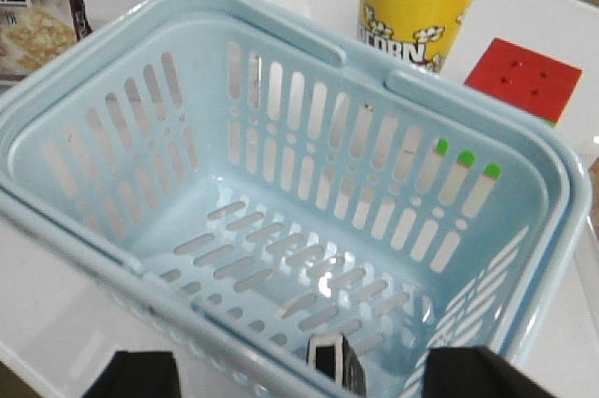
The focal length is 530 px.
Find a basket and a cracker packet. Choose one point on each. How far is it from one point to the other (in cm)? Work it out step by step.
Basket: pixel (267, 185), depth ≈ 49.2 cm
Cracker packet: pixel (7, 38), depth ≈ 52.8 cm
Gap in the image plane ≈ 29.8 cm
Depth gap = 52.8 - 49.2 = 3.6 cm
Total distance = √(gap in the image plane² + depth gap²) = √(29.8² + 3.6²) = 30.0 cm
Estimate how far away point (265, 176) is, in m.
0.486
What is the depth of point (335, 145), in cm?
41.9
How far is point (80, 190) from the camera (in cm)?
36.7
